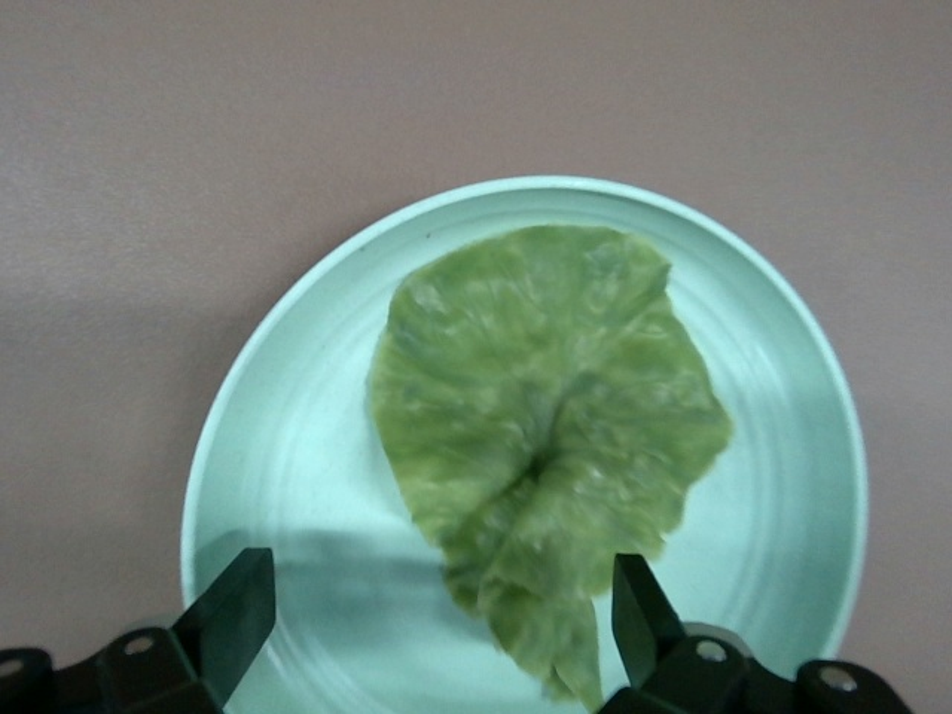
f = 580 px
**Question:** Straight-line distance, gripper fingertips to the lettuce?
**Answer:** 5.3 cm, roughly.

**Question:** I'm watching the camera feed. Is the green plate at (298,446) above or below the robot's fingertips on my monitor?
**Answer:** In the image, the green plate at (298,446) is above the robot's fingertips.

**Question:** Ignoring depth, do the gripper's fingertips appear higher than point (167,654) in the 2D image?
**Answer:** Yes.

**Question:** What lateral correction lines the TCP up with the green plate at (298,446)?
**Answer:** Roughly 4.2 cm to the left for the green plate.

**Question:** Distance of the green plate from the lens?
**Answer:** It's about 16.4 cm away.

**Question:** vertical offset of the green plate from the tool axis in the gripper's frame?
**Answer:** Shift 3.8 cm up to line up.

